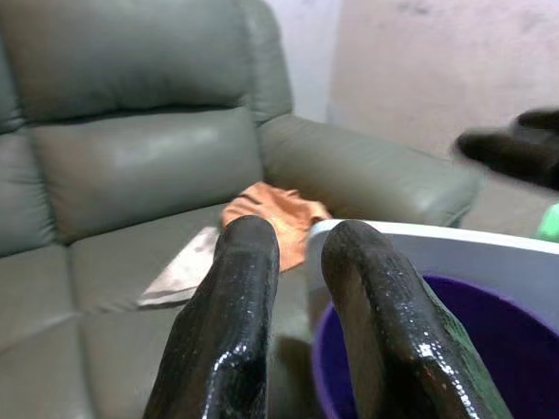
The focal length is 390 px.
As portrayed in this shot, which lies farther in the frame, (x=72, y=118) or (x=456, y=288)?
(x=72, y=118)

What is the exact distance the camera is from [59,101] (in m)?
0.816

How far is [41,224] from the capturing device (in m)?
0.815

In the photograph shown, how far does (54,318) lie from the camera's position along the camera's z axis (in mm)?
608

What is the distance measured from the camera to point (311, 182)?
910 millimetres

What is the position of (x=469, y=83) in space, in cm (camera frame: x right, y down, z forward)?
(53.0, -35.2, 106.7)

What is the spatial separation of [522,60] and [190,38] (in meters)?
0.808

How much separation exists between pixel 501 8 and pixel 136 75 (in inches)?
35.65

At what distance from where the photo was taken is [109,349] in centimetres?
55.1

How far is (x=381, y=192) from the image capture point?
0.812 meters

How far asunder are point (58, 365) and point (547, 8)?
119.1 cm

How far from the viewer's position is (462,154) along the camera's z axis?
0.253 m

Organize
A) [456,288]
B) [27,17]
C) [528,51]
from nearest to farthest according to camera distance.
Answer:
1. [456,288]
2. [27,17]
3. [528,51]

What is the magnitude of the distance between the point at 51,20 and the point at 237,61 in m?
0.418

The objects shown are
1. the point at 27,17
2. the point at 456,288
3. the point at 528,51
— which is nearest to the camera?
the point at 456,288

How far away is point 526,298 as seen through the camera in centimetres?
48.3

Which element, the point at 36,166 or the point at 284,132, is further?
the point at 284,132

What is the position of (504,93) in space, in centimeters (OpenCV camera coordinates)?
(58.3, -30.2, 99.1)

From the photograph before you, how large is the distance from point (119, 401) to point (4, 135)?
0.640 meters

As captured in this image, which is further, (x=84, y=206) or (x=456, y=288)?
(x=84, y=206)

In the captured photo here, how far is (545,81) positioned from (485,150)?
88.5 centimetres

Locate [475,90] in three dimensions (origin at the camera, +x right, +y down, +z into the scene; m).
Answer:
(0.541, -0.330, 1.058)

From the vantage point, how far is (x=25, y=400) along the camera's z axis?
0.477m
